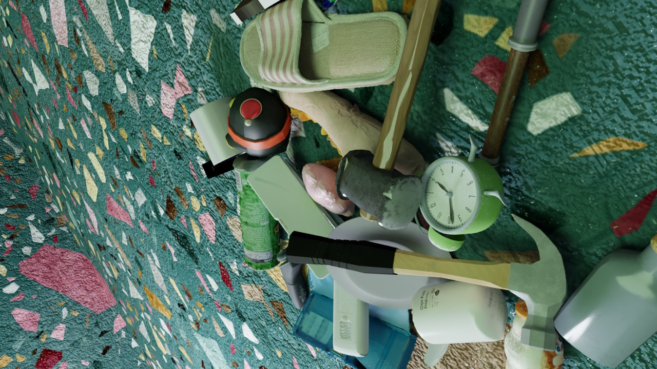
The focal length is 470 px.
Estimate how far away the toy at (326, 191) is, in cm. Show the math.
Opposite edges: (310, 163), (340, 215)
True size across the line of sight ~ 8.8 cm
Size in pixels = sqrt((340 - 310)**2 + (215 - 163)**2) = 60 px
Distance = focal length * true size / size in pixels = 470 * 8.8 / 60 = 68.9 cm
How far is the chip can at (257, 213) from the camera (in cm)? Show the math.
Opposite edges: (250, 155), (265, 270)
True size across the line of sight ~ 21.0 cm
Size in pixels = sqrt((265 - 250)**2 + (270 - 155)**2) = 116 px
Distance = focal length * true size / size in pixels = 470 * 21.0 / 116 = 85.1 cm
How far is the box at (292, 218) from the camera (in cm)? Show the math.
Opposite edges: (253, 171), (327, 273)
True size across the line of sight ~ 20.1 cm
Size in pixels = sqrt((327 - 253)**2 + (273 - 171)**2) = 126 px
Distance = focal length * true size / size in pixels = 470 * 20.1 / 126 = 75.0 cm
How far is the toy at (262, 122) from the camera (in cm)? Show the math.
Opposite edges: (258, 87), (258, 157)
True size across the line of sight ~ 10.4 cm
Size in pixels = 157 - 87 = 70 px
Distance = focal length * true size / size in pixels = 470 * 10.4 / 70 = 69.8 cm
